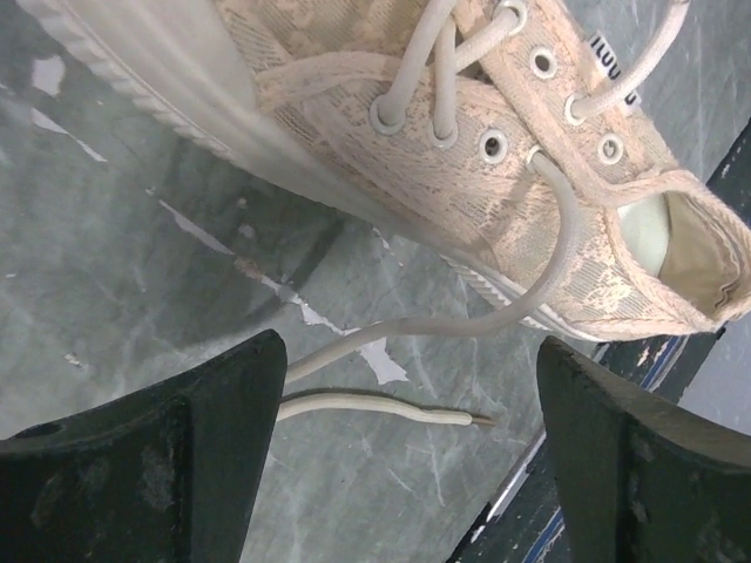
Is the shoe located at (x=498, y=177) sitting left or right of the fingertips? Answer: Should be right.
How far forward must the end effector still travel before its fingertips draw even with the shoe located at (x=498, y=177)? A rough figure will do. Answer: 3 centimeters.
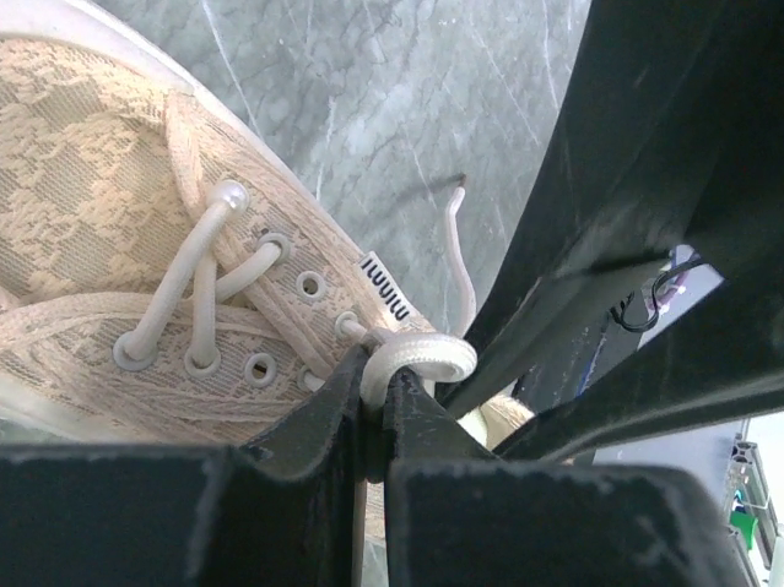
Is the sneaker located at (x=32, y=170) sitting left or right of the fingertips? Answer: Should be left.
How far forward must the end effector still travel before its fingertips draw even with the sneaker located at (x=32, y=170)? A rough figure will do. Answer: 1 centimeter.
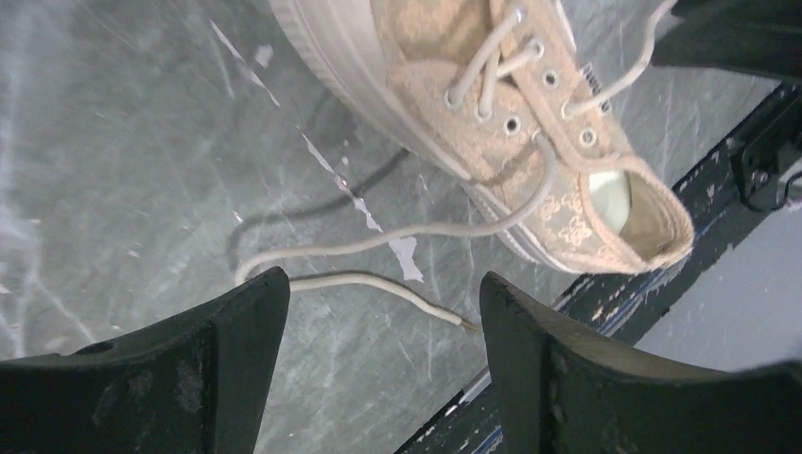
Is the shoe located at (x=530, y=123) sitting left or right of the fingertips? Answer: Should be right.
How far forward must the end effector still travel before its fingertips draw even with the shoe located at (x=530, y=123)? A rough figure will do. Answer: 7 centimeters.
